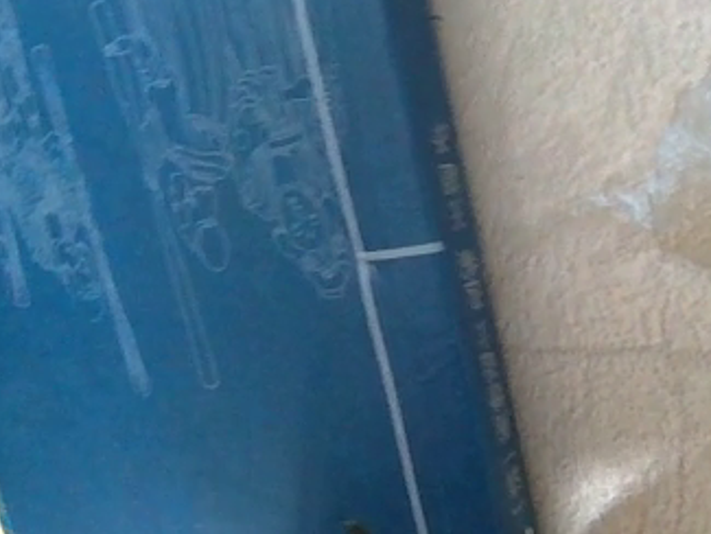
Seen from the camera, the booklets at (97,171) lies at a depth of ten centimetres.
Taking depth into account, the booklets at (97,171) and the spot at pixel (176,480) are four centimetres apart.
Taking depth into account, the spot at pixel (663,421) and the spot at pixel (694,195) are two centimetres apart.
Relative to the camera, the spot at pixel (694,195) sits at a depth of seven centimetres.
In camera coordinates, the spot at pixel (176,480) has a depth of eleven centimetres.
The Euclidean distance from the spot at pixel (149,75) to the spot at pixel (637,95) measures five centimetres.
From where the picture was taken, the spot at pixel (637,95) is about seven centimetres away.
